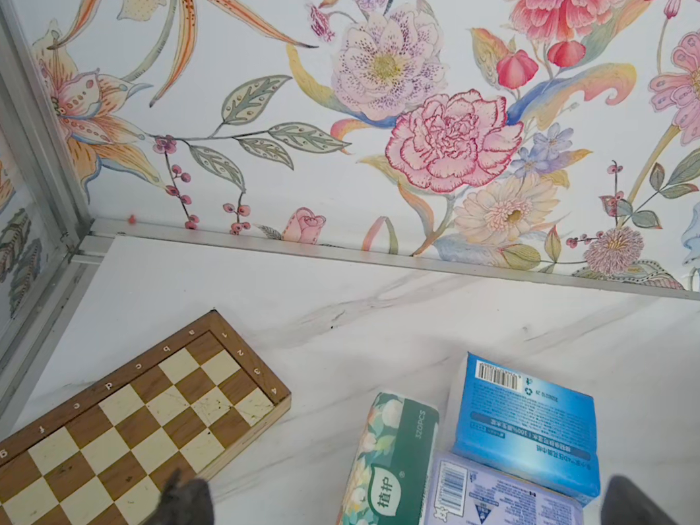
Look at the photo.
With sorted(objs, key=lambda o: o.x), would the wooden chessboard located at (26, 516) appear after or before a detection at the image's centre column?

Before

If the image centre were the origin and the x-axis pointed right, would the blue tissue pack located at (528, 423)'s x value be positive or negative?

Positive

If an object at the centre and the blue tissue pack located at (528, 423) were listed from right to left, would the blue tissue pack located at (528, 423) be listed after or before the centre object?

Before

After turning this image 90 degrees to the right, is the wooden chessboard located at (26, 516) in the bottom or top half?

Top

